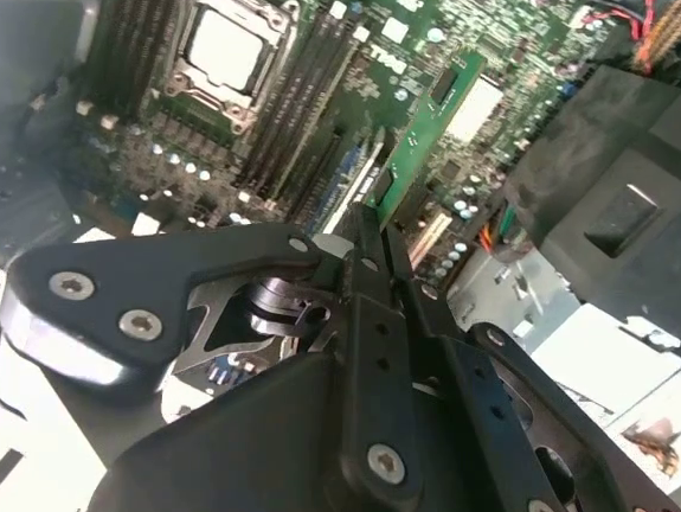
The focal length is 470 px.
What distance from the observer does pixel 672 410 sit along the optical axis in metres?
0.45

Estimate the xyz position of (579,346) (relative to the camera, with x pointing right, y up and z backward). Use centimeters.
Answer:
(12.4, -4.7, -24.2)

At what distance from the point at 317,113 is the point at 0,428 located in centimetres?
29.4

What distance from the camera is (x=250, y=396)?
0.07 m

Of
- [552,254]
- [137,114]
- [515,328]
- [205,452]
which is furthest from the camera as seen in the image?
[137,114]

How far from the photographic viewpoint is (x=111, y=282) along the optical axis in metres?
0.08

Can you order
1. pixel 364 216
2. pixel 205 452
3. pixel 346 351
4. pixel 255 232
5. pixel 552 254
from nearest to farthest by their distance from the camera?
pixel 205 452, pixel 346 351, pixel 255 232, pixel 364 216, pixel 552 254

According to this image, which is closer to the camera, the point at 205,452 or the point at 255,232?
the point at 205,452

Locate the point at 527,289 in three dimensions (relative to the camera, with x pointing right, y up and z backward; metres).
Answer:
(0.114, -0.021, -0.286)

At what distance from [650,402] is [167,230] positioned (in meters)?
0.35

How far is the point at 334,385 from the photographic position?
0.08 meters

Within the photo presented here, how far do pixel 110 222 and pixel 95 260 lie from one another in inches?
13.01

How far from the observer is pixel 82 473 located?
0.07m

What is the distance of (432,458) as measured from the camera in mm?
79

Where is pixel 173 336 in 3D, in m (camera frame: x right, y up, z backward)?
(-0.027, -0.013, -0.075)

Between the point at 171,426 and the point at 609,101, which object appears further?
the point at 609,101

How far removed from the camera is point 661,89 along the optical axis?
22.7cm

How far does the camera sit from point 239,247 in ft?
0.34

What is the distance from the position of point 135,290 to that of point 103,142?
341mm

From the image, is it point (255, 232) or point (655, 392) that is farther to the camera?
point (655, 392)

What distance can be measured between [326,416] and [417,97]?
0.29 metres

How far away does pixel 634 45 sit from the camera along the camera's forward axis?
10.64 inches

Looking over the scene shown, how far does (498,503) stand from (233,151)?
0.34 meters
